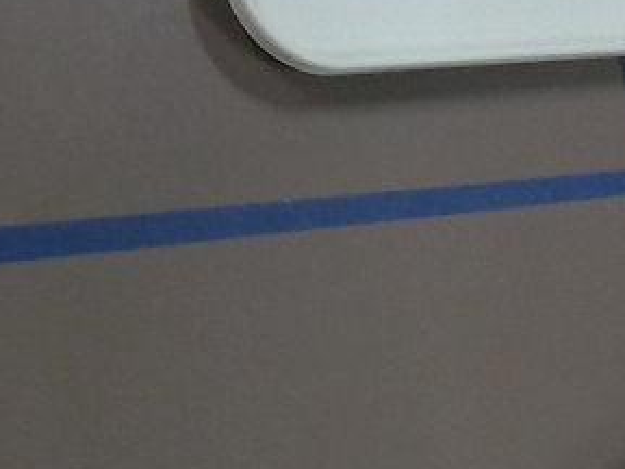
I want the one farther from the camera, pixel [116, 137] or pixel [380, 205].
Pixel [380, 205].

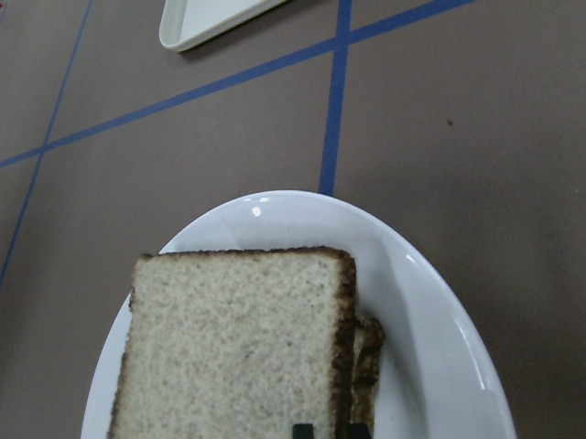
I want the one farther from the camera, pixel [456, 51] or pixel [557, 58].
Pixel [456, 51].

